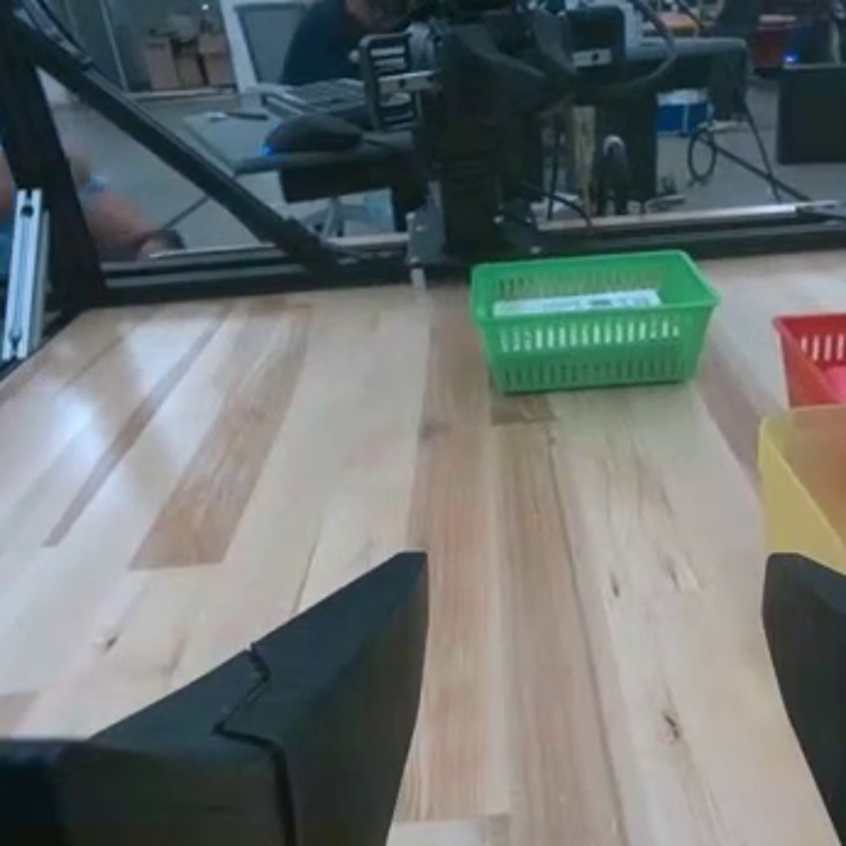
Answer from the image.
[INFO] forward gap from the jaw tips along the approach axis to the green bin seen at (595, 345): 386 mm
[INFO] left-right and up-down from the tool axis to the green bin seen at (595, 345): right by 33 mm and down by 59 mm
